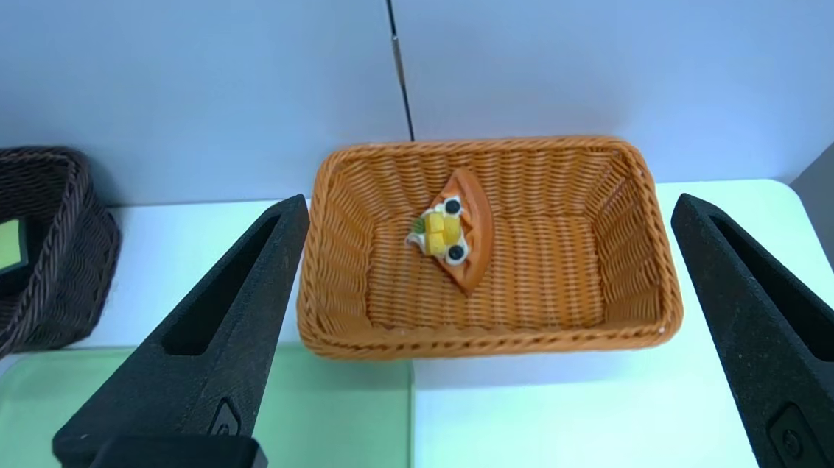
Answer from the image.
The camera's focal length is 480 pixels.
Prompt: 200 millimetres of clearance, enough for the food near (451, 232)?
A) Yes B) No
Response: A

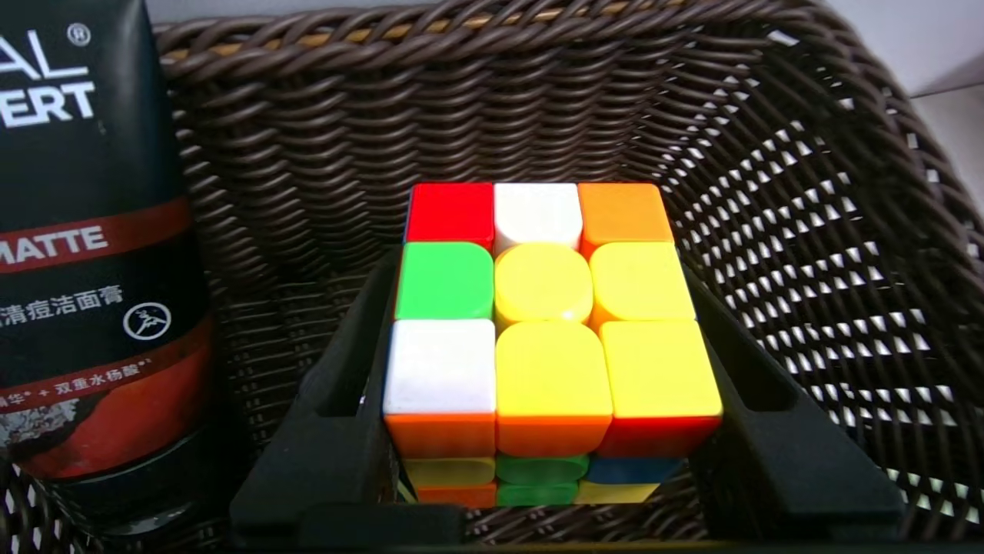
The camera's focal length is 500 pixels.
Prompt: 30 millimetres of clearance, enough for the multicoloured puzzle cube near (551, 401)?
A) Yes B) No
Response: B

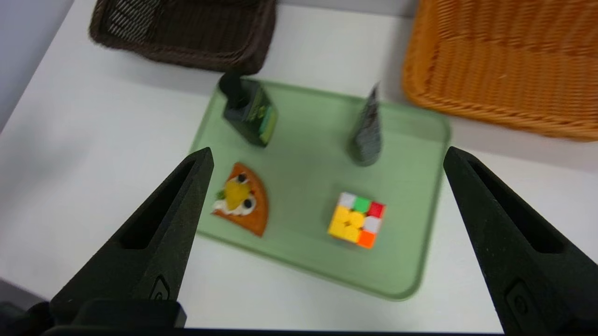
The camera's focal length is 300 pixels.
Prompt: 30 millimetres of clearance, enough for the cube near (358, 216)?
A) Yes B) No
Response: B

